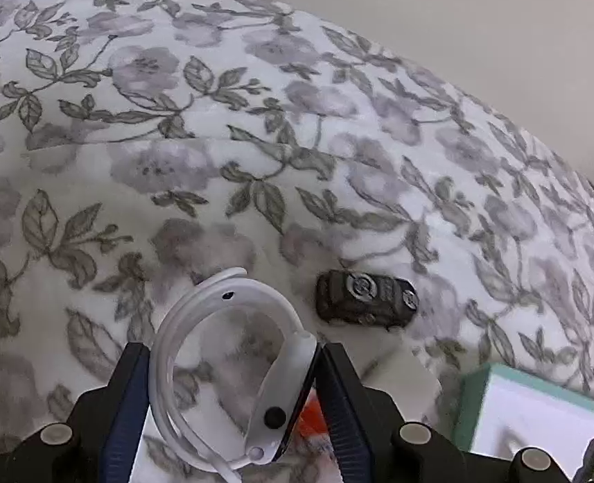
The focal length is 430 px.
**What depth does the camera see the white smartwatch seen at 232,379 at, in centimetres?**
Judging by eye, the white smartwatch seen at 232,379 is 23.6 centimetres from the camera.

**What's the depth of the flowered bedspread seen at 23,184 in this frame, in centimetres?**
The z-distance from the camera to the flowered bedspread seen at 23,184 is 24.9 centimetres.

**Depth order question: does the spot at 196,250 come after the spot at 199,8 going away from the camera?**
No

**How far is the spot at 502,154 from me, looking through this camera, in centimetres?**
The distance from the camera to the spot at 502,154 comes out to 41.9 centimetres.

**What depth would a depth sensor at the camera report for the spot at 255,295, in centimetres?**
From where the picture was taken, the spot at 255,295 is about 13.7 centimetres away.

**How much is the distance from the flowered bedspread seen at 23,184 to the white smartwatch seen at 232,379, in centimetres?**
The white smartwatch seen at 232,379 lies at a distance from the flowered bedspread seen at 23,184 of about 19.4 centimetres.

